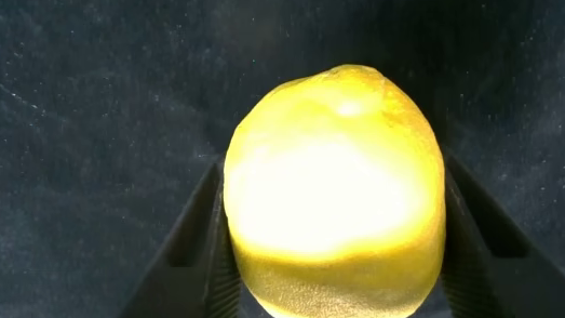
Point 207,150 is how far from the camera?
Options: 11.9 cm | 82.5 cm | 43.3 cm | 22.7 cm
11.9 cm
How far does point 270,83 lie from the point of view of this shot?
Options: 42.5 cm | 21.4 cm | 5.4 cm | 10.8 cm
10.8 cm
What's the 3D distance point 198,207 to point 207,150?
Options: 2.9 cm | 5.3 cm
2.9 cm
